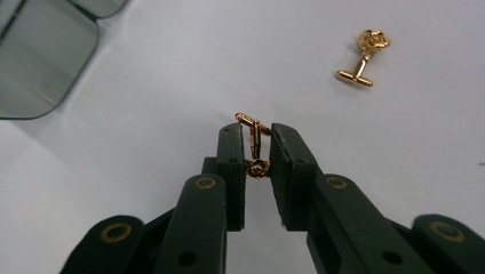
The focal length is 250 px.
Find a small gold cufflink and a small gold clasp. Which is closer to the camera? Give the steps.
Small gold cufflink: at (373, 40), depth ≈ 11.7 cm
Small gold clasp: at (257, 168), depth ≈ 9.3 cm
Compare the depths: 9.3 < 11.7
Answer: small gold clasp
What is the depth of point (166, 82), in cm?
13.1
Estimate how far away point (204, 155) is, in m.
0.131
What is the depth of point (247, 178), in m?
0.126
